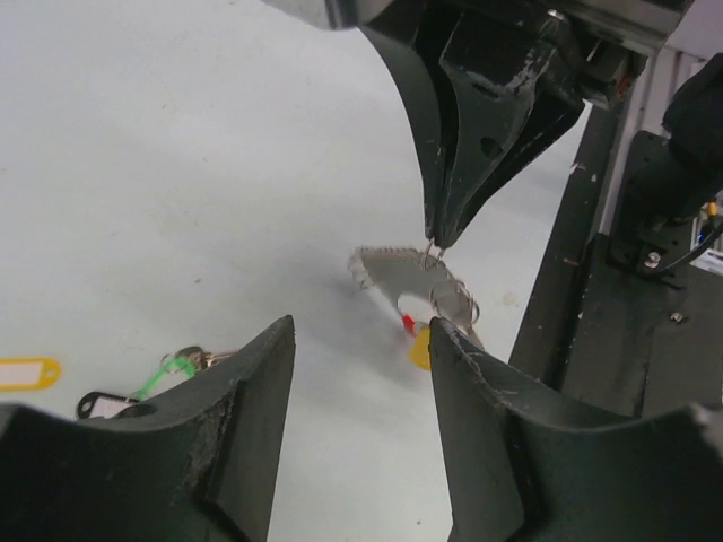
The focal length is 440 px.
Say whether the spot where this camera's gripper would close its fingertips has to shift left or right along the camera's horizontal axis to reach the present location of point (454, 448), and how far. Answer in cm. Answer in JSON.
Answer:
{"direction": "right", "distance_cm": 2.4}

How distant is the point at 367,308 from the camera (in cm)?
35.7

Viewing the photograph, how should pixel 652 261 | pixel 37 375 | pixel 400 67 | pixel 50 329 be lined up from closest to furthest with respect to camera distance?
pixel 400 67 < pixel 37 375 < pixel 50 329 < pixel 652 261

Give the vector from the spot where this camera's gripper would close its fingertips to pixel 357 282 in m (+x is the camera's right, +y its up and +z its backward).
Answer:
(-0.005, 0.011, -0.219)

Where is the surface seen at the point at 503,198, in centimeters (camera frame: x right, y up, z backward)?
(13.6, 7.5, -43.4)

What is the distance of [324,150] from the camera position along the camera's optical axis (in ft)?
1.459

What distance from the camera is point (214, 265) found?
36.3 centimetres

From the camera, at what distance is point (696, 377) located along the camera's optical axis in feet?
1.136

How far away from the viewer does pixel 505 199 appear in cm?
43.4

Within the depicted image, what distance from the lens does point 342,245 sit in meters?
0.386

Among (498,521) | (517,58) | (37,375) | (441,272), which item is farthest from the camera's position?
(37,375)

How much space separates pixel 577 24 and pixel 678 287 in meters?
0.378

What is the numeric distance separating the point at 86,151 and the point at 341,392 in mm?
334

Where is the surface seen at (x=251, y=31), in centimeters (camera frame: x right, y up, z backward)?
(-14.1, 30.0, -54.0)

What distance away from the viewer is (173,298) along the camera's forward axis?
345 mm

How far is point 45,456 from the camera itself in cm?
3.9

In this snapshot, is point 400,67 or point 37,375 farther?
point 37,375

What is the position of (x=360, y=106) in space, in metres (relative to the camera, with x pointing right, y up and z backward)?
(-0.005, 0.185, -0.484)

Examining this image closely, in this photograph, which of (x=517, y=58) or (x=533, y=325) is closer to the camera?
(x=517, y=58)

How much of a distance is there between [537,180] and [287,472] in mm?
362

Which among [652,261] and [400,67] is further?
[652,261]

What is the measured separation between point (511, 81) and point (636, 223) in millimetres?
393

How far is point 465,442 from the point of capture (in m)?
0.097

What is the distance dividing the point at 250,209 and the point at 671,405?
0.378 metres

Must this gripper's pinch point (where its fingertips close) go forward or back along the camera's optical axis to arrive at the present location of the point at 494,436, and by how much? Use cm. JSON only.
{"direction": "back", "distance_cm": 7.4}

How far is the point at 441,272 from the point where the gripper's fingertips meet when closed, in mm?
81

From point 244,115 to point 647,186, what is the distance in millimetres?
407
